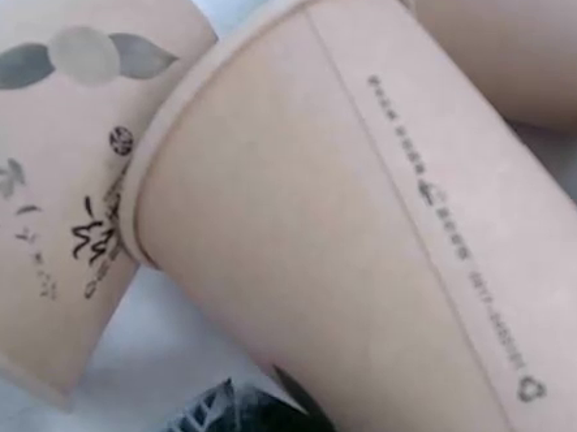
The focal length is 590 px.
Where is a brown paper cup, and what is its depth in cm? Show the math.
Location: (330, 190)
Endpoints: (294, 379), (550, 177)
Apparent size = sqrt((550 - 294)^2 + (379 - 177)^2) = 326 px
True size ≈ 5.9 cm
Distance from the camera = focal length * true size / apparent size = 590 * 5.9 / 326 = 10.7 cm
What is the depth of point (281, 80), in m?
0.099
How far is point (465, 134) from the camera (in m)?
0.101
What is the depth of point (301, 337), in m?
0.106
